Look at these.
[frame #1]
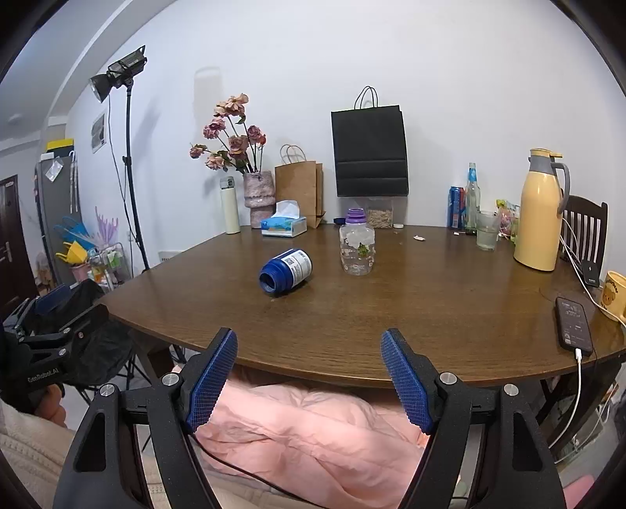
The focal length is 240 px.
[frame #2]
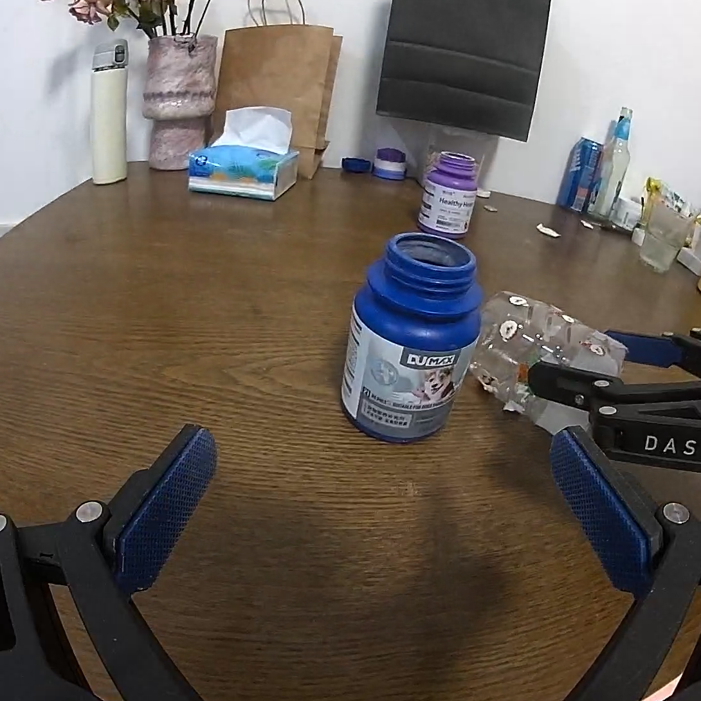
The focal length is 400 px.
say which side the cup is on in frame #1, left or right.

Right.

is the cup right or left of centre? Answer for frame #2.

Right.

